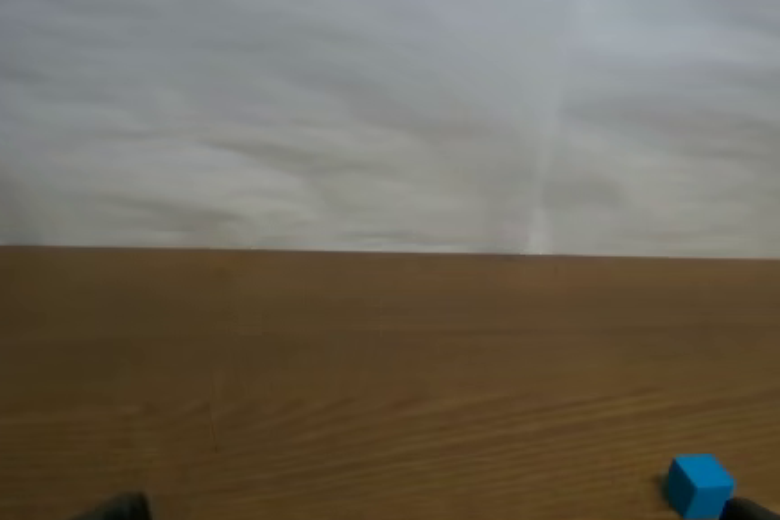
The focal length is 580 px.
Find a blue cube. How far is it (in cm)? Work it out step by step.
Location: (700, 485)
Edges: (700, 454), (700, 519)
Apparent size = 519 - 454 = 65 px
True size ≈ 3.7 cm
Depth = focal length × true size / apparent size = 580 × 3.7 / 65 = 33.0 cm
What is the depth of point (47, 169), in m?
0.550
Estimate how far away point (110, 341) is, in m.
0.450
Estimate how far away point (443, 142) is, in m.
0.602
